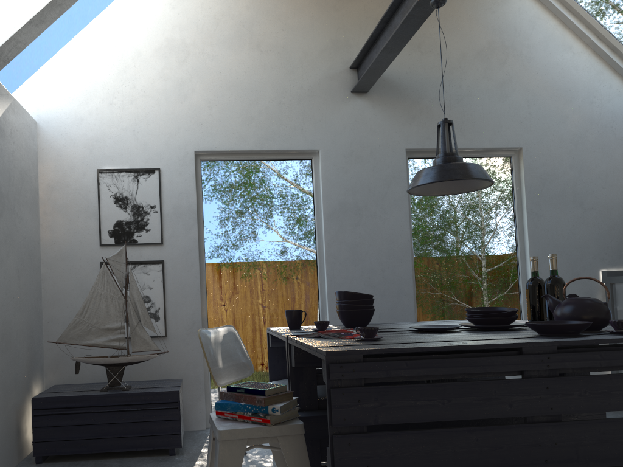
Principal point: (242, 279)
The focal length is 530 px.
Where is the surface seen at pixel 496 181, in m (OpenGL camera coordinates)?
(2.07, 0.80, -4.37)

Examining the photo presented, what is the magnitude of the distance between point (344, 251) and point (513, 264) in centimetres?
143

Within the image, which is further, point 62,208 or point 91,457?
point 62,208

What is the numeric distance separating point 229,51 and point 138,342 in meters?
2.35

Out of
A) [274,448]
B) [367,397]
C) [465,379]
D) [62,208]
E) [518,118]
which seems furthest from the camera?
[518,118]

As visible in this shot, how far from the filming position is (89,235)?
13.1ft

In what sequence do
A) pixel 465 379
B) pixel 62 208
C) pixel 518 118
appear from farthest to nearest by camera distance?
pixel 518 118
pixel 62 208
pixel 465 379

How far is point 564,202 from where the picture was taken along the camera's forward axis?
4.34 m

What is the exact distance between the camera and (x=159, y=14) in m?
4.11

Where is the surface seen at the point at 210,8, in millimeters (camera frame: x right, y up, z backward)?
(-255, 2112, -4150)

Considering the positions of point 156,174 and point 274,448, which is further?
point 156,174

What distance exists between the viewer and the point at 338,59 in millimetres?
4219

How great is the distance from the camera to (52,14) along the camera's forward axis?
3.15 m

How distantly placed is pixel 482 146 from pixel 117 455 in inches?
143

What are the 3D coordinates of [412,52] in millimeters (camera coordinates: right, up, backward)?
(1362, 1820, -4278)

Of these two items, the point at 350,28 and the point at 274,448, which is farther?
the point at 350,28

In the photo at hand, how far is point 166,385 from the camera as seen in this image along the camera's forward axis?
3637 mm

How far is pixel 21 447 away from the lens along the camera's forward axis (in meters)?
3.38

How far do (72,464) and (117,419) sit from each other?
37 cm

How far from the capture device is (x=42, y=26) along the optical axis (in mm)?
3174

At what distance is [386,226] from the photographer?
420 centimetres

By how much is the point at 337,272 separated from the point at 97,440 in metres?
2.13

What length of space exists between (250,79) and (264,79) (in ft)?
0.36
